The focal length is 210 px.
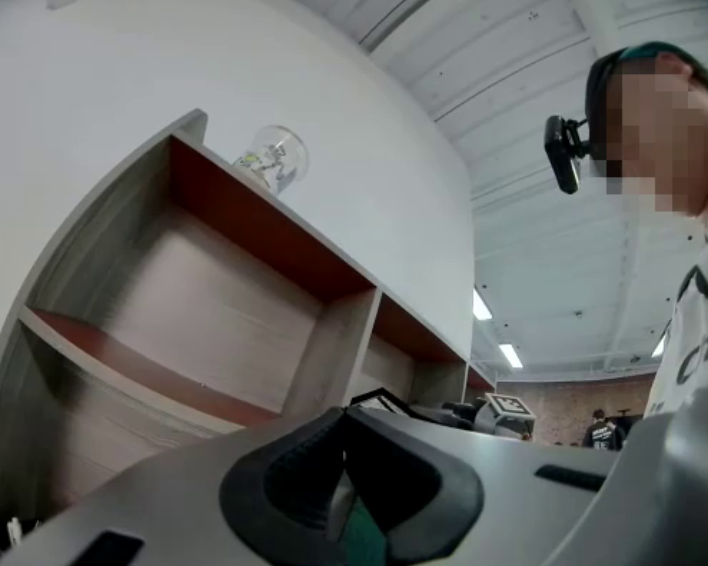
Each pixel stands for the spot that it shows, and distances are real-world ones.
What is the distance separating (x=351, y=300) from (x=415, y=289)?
0.32 metres

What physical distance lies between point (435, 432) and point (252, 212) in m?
0.26

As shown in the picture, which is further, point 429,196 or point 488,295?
point 488,295

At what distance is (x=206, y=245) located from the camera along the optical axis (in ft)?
0.89

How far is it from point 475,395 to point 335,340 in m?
0.52

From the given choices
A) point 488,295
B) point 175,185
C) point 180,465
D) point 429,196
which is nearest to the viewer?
point 180,465

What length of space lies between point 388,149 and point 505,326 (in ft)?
11.66

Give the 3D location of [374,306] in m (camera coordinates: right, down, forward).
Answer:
(0.026, 0.030, 0.274)

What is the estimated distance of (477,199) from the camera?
5.484 ft

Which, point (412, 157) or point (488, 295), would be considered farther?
point (488, 295)

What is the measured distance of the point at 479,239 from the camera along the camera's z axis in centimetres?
199.3

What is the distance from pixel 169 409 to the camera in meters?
0.11

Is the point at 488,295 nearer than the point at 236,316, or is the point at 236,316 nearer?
the point at 236,316

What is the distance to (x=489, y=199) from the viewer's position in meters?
1.63

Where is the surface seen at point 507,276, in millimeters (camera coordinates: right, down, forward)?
(1801, -110, 2280)

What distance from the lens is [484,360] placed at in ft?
11.15

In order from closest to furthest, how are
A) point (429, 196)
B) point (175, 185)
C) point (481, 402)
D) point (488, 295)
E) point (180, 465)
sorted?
point (180, 465) < point (175, 185) < point (481, 402) < point (429, 196) < point (488, 295)

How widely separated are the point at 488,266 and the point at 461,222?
163.6 cm

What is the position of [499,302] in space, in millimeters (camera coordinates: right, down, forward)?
(2022, 228, 2691)

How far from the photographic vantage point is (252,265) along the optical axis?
1.016 feet

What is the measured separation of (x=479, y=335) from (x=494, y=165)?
9.820 feet

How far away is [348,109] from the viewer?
0.60 m

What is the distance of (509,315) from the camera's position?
2.83 m
